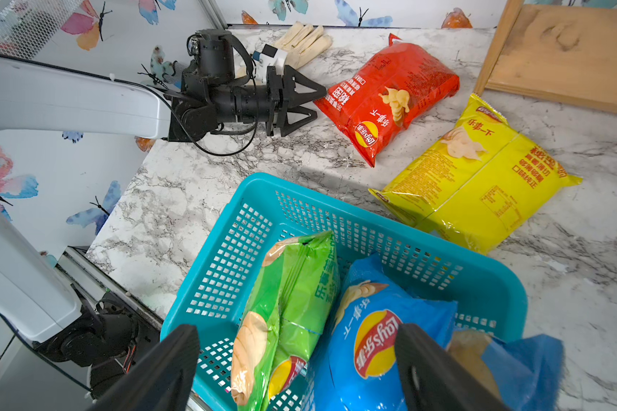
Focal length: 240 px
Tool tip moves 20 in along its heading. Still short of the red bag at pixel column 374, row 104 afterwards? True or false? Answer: false
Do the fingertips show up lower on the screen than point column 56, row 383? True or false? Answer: false
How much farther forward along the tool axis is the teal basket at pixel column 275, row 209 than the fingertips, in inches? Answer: 11.9
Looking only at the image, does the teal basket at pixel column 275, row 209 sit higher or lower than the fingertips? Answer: higher
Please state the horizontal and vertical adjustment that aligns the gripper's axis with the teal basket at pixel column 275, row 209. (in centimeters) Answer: left by 2.8 / down by 10.8
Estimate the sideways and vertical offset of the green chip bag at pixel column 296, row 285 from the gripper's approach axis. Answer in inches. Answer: right by 0.2 / down by 2.4
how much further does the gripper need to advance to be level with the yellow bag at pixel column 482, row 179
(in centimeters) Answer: 22.4
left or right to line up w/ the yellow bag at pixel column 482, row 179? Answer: right
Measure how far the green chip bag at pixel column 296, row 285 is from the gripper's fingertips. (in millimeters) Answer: 110
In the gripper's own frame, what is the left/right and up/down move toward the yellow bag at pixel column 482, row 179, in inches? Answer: right by 9.4 / down by 1.0
